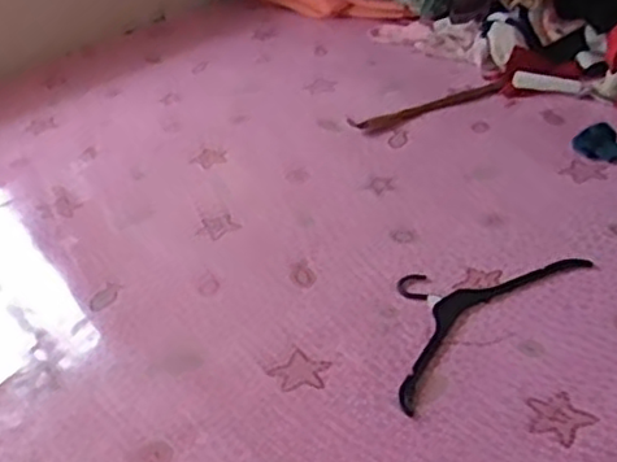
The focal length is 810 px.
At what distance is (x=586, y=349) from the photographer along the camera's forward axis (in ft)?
3.43

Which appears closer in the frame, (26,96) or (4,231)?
(4,231)

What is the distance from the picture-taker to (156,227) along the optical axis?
4.710ft

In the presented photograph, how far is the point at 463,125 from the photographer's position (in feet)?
5.26

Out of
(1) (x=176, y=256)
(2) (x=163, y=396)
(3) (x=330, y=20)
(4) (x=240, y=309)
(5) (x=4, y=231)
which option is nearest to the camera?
(2) (x=163, y=396)

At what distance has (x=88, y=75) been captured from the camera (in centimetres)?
210.2

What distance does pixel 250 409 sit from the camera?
3.310ft

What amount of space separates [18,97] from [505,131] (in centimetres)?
115.5

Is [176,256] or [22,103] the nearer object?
[176,256]

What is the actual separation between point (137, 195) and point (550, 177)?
75.5 centimetres

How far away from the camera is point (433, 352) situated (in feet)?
3.54

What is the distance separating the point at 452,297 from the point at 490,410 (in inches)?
8.25

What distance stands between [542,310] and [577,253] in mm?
159

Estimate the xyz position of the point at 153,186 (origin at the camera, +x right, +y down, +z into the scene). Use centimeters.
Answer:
(-29.9, -8.7, 156.5)

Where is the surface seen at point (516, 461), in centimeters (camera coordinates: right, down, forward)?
(23.1, 25.7, 91.1)

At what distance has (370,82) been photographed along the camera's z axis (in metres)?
1.80

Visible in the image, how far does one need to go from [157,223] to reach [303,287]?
0.35 m

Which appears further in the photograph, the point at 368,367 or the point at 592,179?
the point at 592,179

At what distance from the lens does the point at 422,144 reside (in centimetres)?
154.1

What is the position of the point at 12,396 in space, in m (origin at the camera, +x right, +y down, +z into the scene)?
(-0.399, 0.223, 1.087)

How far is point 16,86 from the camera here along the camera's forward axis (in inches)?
79.72

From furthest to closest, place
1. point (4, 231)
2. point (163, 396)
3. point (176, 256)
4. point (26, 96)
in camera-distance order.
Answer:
point (26, 96) → point (4, 231) → point (176, 256) → point (163, 396)

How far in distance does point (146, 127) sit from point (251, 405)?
36.54 inches
